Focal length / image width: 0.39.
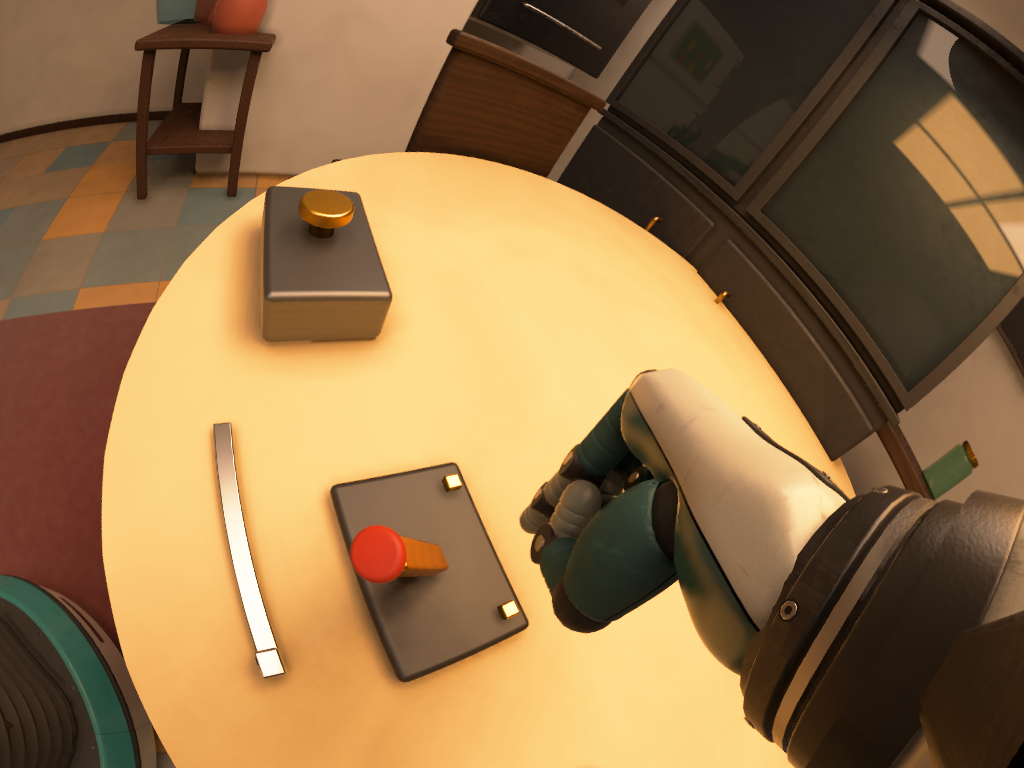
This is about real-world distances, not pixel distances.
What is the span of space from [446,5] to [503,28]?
340 mm

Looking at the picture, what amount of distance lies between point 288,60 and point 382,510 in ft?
6.683

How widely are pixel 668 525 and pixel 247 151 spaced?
2.279 meters

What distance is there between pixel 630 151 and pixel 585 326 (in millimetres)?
1137

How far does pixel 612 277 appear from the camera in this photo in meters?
0.763

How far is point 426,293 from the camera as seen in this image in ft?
1.511

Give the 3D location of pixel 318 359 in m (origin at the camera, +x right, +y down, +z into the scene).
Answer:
(-0.177, -0.022, 0.334)

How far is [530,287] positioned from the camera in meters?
0.581

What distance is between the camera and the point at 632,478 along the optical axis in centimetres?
17.8

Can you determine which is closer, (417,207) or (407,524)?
(407,524)

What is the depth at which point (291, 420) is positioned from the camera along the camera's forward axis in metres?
0.287

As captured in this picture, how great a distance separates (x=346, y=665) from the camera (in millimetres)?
198

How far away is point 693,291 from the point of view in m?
1.011

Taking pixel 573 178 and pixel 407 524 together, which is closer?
pixel 407 524

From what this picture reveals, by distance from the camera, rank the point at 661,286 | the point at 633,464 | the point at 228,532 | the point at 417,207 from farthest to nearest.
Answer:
the point at 661,286, the point at 417,207, the point at 228,532, the point at 633,464

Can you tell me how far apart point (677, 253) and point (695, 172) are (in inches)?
11.97

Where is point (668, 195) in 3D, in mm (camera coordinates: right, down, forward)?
(548, -660, 1212)

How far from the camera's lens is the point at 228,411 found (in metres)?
0.261

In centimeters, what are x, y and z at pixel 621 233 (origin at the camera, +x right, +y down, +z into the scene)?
(29.8, -40.9, 100.1)

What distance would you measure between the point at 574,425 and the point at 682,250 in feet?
3.414

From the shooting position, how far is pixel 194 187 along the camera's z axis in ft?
4.371

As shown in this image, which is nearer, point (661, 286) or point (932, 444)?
point (661, 286)

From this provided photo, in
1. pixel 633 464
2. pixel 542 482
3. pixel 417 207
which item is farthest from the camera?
pixel 417 207
